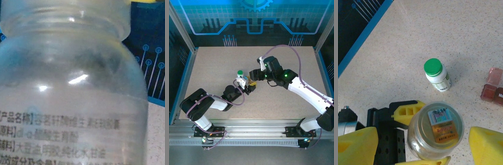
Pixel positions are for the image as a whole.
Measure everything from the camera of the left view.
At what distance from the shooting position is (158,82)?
2.301 ft

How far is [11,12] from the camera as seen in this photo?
60 mm

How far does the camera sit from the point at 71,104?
47 millimetres

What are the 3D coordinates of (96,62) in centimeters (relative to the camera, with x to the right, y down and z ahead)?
(0.3, -0.4, 5.2)

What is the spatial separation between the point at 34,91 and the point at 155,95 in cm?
70.3

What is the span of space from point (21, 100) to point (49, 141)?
10mm

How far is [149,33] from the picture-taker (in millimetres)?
690

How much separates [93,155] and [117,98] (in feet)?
0.044

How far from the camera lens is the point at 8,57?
54 millimetres

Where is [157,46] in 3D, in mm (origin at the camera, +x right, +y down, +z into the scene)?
(204, -97, 684)

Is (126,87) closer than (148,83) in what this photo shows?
Yes

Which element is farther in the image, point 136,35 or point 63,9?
point 136,35

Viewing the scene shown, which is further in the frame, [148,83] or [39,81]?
[148,83]

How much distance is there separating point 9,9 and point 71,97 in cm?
3.1

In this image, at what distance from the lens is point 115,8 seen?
6.1 cm

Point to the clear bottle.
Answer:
(58, 107)

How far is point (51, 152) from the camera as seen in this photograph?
4.5 cm

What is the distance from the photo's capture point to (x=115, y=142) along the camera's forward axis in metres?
0.049
